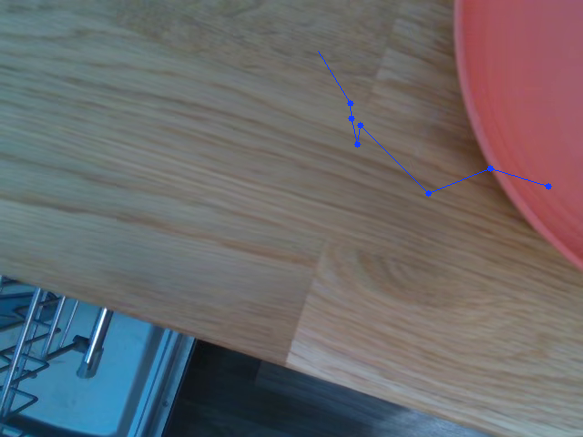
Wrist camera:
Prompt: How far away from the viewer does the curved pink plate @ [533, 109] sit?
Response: About 20.2 centimetres.

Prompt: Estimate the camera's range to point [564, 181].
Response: About 20.2 centimetres.

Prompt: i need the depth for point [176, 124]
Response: About 20.9 centimetres.

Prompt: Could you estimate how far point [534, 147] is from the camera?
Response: About 20.2 centimetres.

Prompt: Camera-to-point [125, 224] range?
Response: About 20.8 centimetres.

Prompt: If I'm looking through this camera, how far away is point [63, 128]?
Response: About 20.9 centimetres.

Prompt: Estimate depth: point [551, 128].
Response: About 20.3 centimetres.

